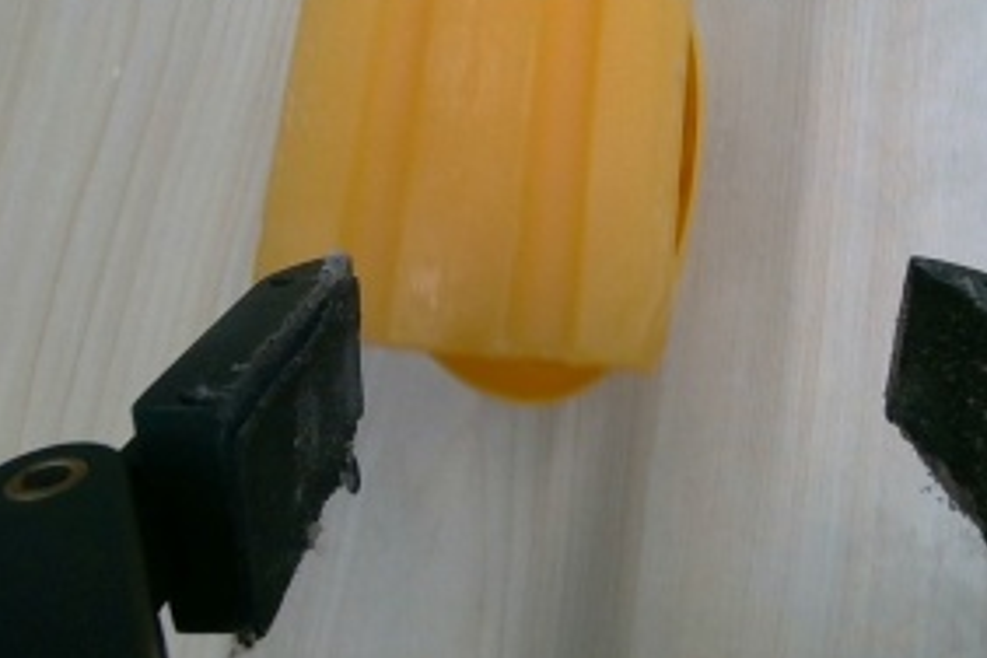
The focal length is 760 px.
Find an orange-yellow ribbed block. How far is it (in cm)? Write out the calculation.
Pixel: (481, 166)
Opposite edges: (292, 72), (683, 126)
Size in the image = sqrt((683 - 292)^2 + (126 - 72)^2) = 395 px
Real size ≈ 6.9 cm
Depth = focal length * real size / size in the image = 760 * 6.9 / 395 = 13.3 cm
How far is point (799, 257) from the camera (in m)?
0.203
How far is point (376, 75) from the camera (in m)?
0.133
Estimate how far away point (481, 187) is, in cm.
12.6
